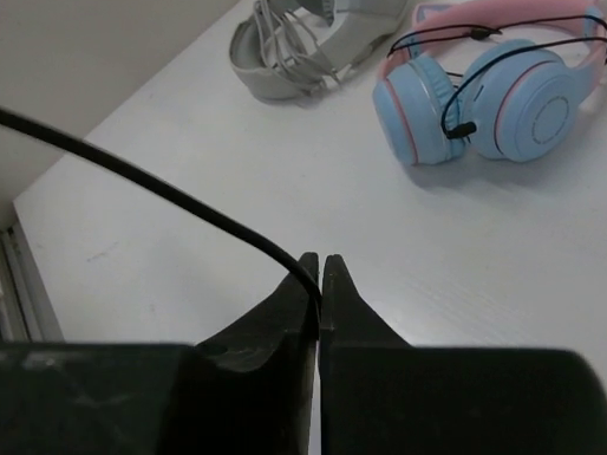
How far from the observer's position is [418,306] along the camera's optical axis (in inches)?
11.96

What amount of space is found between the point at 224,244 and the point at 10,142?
0.417m

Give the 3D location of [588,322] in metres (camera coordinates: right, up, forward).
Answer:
(0.160, -0.053, 0.249)

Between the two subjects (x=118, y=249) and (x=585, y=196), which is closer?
(x=585, y=196)

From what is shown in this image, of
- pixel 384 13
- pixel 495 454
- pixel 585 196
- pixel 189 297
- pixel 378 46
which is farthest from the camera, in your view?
pixel 378 46

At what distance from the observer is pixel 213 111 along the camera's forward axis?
0.570 meters

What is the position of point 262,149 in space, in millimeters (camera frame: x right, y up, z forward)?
(-41, 81, 480)

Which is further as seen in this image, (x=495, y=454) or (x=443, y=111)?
(x=443, y=111)

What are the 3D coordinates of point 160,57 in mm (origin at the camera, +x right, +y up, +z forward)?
(-217, 258, 706)

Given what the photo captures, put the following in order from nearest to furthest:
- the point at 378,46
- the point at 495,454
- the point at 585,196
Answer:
the point at 495,454 → the point at 585,196 → the point at 378,46

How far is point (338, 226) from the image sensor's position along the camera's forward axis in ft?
1.231

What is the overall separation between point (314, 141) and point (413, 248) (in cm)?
16.9

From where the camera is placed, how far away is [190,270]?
16.87 inches

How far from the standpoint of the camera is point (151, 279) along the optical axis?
44.6 cm

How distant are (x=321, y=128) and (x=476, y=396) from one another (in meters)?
0.438

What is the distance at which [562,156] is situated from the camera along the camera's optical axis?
0.313 metres

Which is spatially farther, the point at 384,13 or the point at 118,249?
the point at 118,249

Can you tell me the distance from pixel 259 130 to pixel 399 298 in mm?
267

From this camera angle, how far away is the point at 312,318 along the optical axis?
0.096m

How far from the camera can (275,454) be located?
66mm

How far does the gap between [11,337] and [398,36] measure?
1.654 feet

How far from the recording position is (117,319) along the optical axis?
1.433 ft

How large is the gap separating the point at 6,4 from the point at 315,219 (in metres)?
0.497
